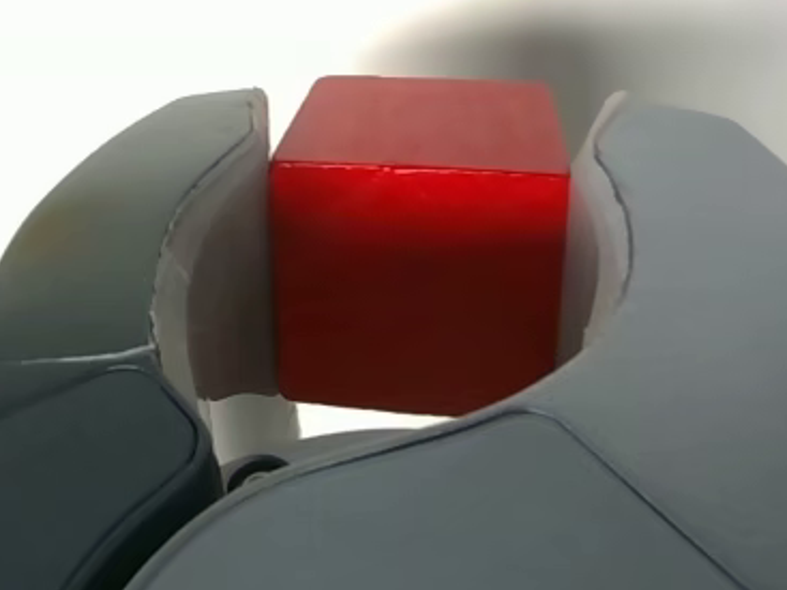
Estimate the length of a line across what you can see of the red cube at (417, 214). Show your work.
Actual size ~ 5.2 cm
Edges: (412, 413), (422, 80)
Size in the image = sqrt((422 - 412)**2 + (413 - 80)**2) = 333 px
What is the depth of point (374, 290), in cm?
11.4
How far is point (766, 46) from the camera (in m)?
0.235
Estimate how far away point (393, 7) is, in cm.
25.0
